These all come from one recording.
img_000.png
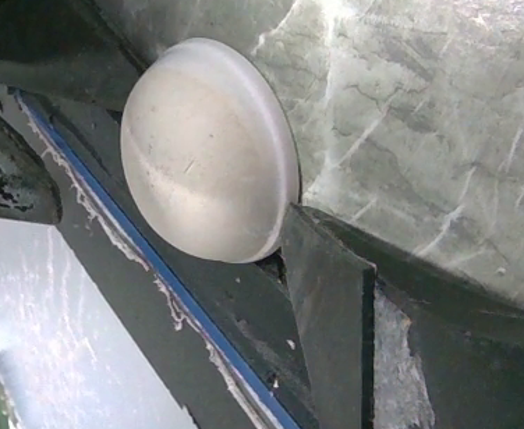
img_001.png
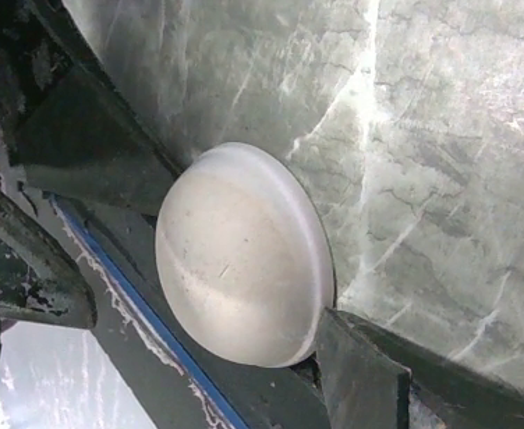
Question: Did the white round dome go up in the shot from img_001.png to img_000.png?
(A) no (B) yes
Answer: (B)

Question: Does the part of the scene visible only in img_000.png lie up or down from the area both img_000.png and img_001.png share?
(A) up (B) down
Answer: (B)

